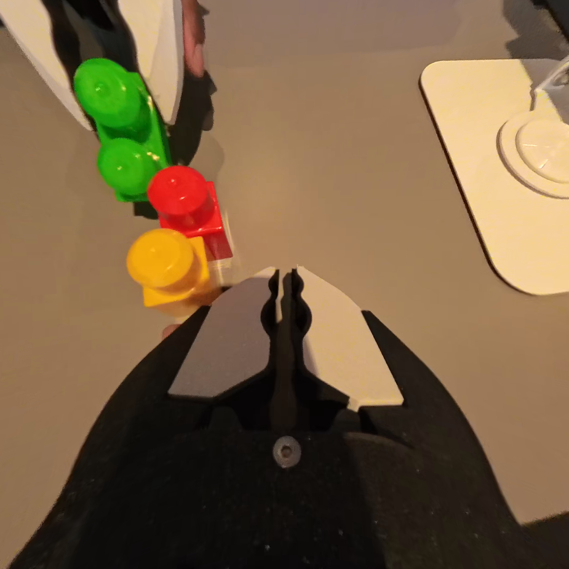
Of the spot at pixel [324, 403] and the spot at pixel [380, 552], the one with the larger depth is the spot at pixel [324, 403].
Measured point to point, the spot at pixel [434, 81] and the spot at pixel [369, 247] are 18 centimetres apart.
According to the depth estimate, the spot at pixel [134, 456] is 5 centimetres from the camera.
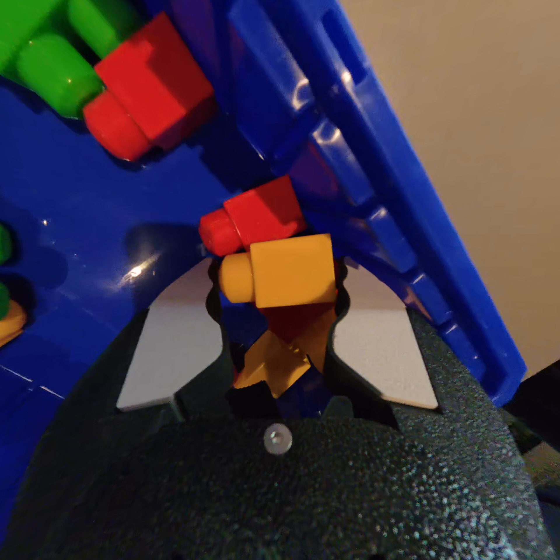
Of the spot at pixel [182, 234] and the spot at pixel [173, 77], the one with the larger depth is the spot at pixel [182, 234].
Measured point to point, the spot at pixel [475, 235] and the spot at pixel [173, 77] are 23 centimetres apart.
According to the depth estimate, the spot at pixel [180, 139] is 13 centimetres from the camera.
